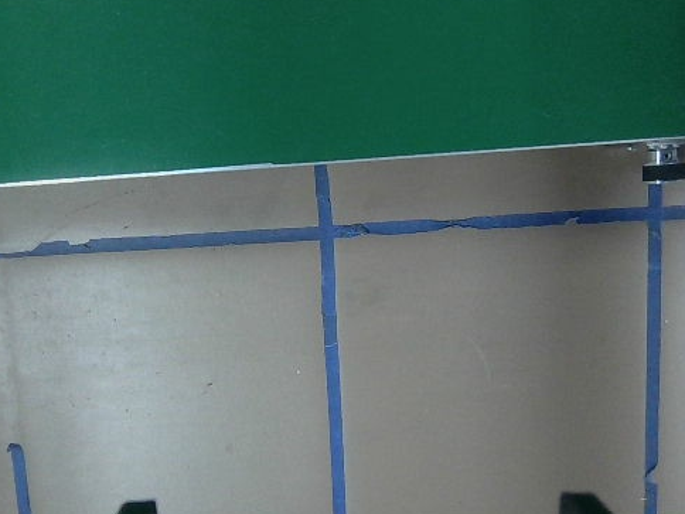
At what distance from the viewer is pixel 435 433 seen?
50.4 cm

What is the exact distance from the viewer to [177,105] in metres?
0.399

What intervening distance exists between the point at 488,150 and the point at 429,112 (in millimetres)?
43

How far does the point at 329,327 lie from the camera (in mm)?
493

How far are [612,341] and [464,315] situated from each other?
0.112 meters

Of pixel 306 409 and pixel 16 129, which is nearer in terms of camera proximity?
pixel 16 129

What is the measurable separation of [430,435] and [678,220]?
0.241 metres

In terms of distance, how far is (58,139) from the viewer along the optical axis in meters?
0.399

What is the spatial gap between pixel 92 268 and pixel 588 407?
0.387 m

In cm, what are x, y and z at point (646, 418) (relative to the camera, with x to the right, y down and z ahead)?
(23.0, 12.2, 50.9)

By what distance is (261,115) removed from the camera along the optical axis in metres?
0.401

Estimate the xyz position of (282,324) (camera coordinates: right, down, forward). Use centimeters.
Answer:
(-4.5, 5.1, 49.1)

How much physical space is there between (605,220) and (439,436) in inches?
7.95

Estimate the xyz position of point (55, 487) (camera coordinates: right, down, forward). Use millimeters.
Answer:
(-224, 180, 498)

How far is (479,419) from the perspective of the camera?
50.4 centimetres

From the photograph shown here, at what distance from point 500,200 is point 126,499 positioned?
1.197ft

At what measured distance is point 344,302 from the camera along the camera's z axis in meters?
0.491

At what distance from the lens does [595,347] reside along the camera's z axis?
50.2cm

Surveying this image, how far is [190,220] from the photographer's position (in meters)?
0.481

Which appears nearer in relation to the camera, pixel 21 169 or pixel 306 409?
pixel 21 169

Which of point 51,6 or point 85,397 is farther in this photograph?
point 85,397
